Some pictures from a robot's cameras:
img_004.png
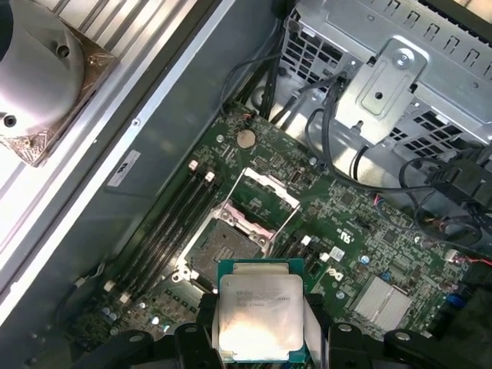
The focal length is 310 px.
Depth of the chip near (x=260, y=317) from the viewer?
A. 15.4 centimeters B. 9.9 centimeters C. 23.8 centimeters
A

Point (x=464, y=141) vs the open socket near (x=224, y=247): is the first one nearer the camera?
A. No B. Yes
B

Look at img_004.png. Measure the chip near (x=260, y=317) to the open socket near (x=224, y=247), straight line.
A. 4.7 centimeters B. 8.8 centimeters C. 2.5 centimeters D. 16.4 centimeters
D

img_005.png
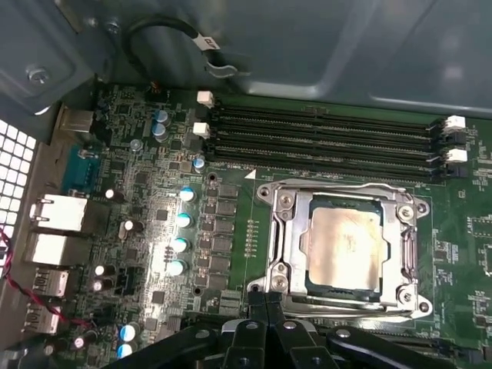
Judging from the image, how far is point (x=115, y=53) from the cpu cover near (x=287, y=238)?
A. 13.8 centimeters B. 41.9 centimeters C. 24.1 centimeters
A

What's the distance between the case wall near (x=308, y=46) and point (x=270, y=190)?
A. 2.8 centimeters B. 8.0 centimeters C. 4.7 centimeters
B

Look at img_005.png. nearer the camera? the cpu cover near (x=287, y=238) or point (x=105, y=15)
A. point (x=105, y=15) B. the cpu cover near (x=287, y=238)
A

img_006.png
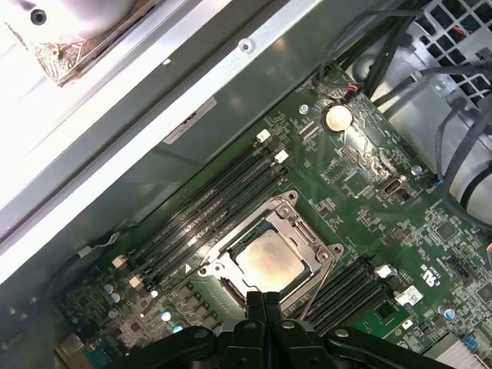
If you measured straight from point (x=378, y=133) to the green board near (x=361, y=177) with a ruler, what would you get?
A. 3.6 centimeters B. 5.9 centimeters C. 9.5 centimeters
A

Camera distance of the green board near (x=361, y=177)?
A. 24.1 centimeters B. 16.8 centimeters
A

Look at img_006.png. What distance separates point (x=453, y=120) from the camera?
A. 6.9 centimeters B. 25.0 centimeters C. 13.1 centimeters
B

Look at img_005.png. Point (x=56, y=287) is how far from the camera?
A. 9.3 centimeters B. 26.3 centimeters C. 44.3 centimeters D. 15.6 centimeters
D

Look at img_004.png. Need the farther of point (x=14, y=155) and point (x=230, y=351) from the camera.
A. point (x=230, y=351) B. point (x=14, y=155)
B

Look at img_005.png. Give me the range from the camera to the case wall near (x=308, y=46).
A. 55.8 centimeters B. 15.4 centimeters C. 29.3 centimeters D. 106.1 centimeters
B

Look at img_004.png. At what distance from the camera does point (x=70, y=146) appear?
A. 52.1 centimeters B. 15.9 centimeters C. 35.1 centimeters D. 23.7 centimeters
C

